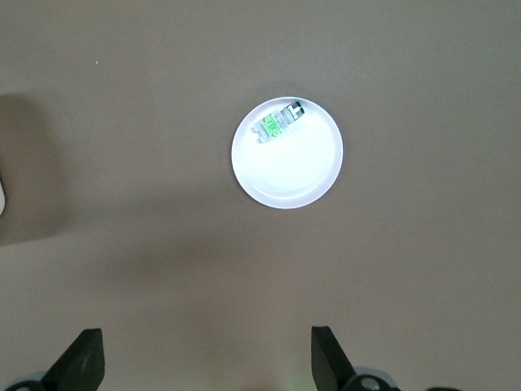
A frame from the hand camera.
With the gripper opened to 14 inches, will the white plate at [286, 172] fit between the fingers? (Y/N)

Y

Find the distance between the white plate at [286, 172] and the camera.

0.604 meters

